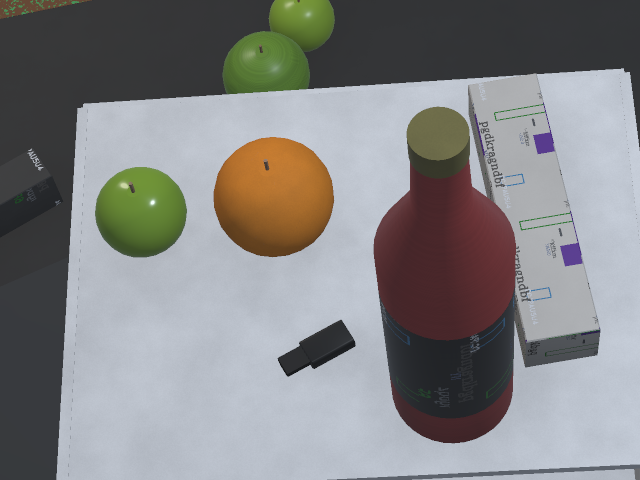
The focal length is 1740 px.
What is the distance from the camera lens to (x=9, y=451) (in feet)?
4.922

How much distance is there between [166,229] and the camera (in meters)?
1.118

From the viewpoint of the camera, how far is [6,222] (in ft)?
5.220

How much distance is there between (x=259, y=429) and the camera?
3.568 ft

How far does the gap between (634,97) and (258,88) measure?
0.350m

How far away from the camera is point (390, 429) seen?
1080 mm

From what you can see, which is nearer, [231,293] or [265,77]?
[231,293]

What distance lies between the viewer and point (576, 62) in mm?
1640

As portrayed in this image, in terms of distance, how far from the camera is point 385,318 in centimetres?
96.8

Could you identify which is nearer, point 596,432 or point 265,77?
point 596,432

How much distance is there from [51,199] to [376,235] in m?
0.729

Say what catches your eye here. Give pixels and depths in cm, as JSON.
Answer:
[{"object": "bottle", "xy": [446, 289], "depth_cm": 89.9}]

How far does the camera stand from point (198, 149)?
1.190 m

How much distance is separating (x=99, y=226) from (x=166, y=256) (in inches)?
2.06

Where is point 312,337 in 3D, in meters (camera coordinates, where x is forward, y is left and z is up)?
(1.103, 0.005, -0.062)

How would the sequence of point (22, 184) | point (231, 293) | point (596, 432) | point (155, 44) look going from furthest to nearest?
point (155, 44)
point (22, 184)
point (231, 293)
point (596, 432)

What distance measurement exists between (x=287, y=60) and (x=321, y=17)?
7.1 cm

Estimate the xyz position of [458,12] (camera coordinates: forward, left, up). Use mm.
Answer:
(1679, -134, 220)
